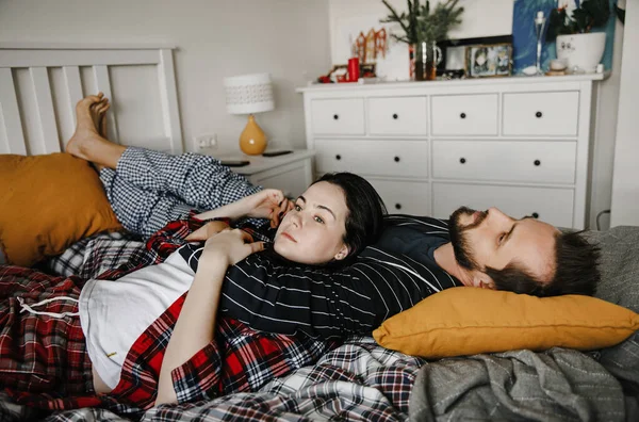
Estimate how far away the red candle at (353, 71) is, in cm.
332.2
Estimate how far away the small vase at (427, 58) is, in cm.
308.6
